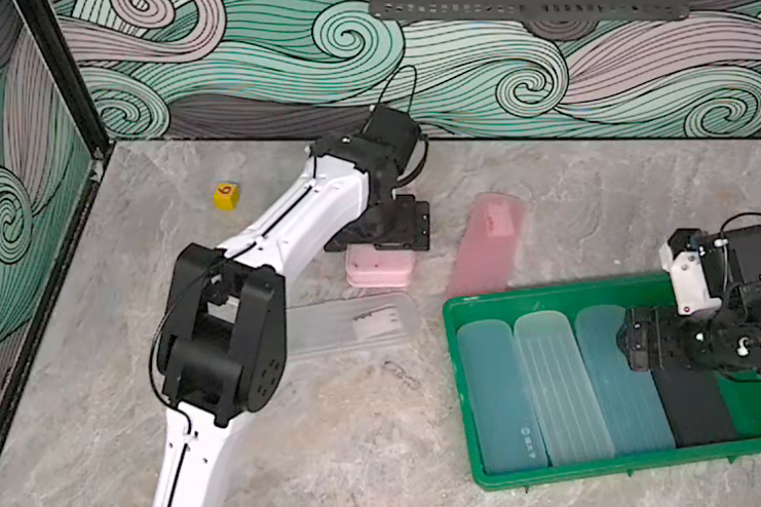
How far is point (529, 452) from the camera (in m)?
0.879
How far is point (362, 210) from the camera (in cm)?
75.6
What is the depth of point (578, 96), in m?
1.223
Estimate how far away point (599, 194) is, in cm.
117.2
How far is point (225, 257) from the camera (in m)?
0.619
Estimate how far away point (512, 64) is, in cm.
117.2
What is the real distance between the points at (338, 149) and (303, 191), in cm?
9.1
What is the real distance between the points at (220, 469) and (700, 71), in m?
0.935
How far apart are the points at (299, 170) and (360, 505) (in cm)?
54.6
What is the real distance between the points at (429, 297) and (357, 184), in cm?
36.0
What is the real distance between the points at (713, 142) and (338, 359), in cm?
71.7
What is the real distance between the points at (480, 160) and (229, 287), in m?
0.657
